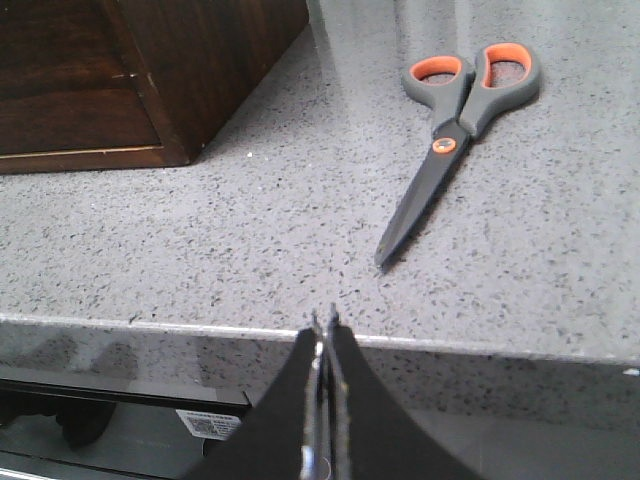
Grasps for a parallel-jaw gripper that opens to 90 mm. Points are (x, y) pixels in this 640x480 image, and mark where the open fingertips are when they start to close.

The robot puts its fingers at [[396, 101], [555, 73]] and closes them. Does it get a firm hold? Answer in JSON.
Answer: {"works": true}

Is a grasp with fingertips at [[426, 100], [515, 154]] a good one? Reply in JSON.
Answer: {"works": false, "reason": "finger_hits_object"}

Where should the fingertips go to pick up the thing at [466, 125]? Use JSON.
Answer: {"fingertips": [[413, 117], [564, 87]]}

